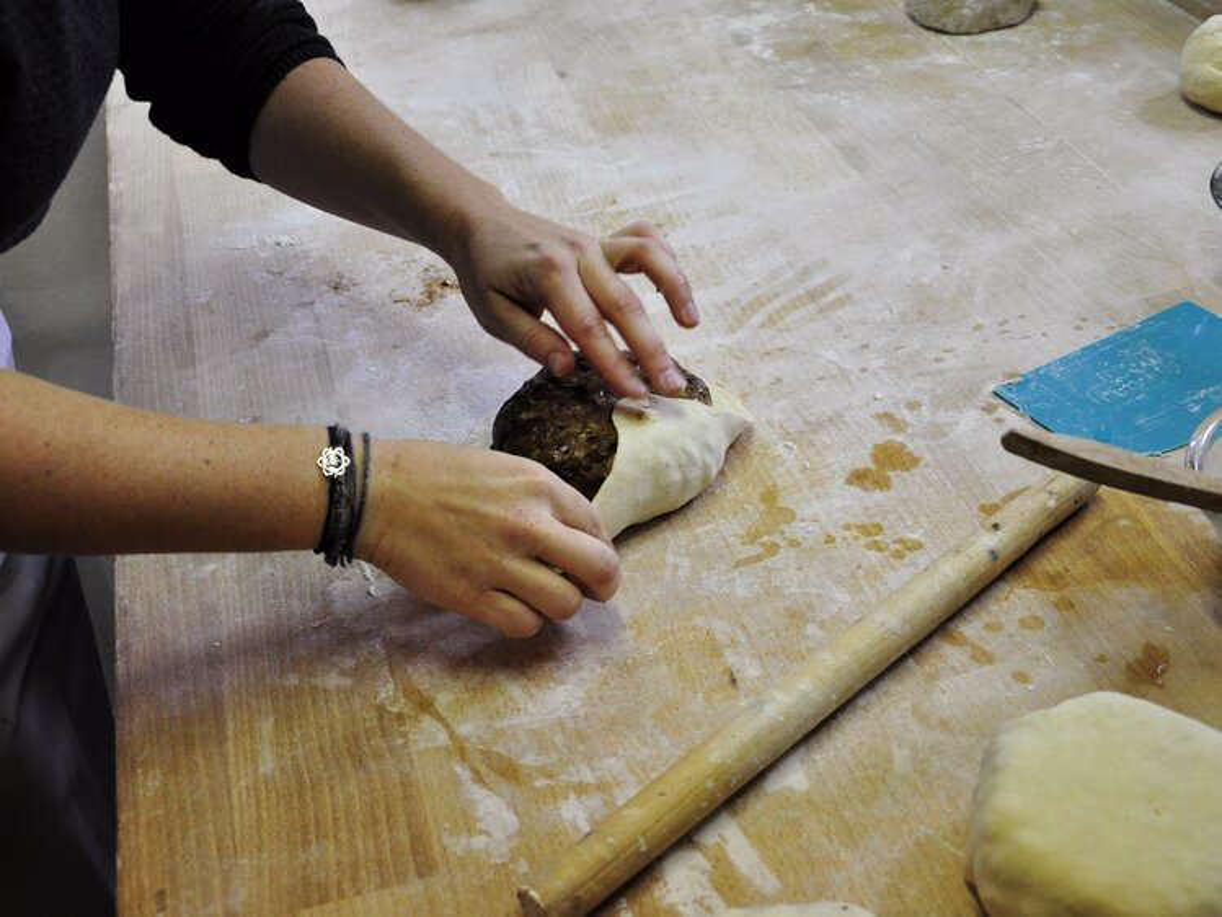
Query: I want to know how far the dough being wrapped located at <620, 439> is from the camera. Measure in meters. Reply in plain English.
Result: 0.982 metres.
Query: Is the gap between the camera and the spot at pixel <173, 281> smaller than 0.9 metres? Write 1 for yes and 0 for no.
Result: 0
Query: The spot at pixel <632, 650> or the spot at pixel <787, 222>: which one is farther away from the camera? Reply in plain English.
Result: the spot at pixel <787, 222>
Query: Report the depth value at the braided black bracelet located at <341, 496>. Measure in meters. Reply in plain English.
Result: 0.885 metres or so.
